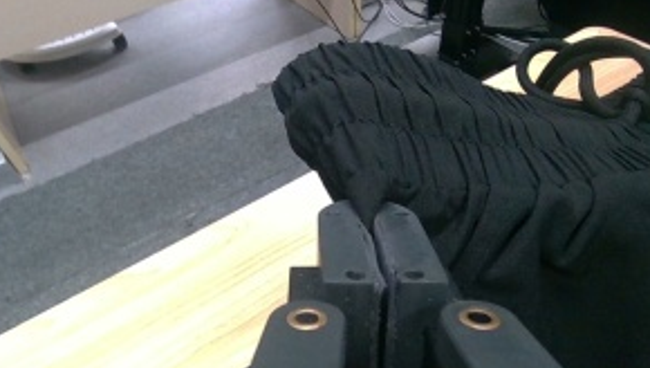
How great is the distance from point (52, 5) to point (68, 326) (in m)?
1.08

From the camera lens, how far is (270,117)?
145.8cm

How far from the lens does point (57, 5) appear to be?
1175mm

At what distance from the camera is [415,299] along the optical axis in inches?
3.09

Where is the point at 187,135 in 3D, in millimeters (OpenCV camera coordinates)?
(-401, -139, 1416)

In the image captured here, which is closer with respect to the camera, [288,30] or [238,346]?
[238,346]

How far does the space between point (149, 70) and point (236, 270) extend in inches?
57.31

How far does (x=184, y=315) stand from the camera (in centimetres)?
35.6

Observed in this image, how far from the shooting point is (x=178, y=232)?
1.17 meters

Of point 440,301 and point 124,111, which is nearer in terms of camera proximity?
point 440,301

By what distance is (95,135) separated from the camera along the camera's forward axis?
1436 millimetres

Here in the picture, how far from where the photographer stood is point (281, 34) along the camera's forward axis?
69.95 inches

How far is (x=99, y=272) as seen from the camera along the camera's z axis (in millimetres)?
1100

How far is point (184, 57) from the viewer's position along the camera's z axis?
1701mm

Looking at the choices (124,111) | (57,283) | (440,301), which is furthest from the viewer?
(124,111)

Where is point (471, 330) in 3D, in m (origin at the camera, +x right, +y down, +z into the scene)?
(0.021, 0.021, 0.067)

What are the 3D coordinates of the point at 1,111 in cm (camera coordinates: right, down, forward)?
(-96.6, -21.7, 143.1)

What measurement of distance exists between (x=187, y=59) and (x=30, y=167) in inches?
24.49

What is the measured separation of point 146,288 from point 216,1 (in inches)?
71.23

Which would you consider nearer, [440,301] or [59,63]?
[440,301]

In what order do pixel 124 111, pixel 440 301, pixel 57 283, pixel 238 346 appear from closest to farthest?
1. pixel 440 301
2. pixel 238 346
3. pixel 57 283
4. pixel 124 111

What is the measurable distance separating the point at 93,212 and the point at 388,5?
1.31 meters
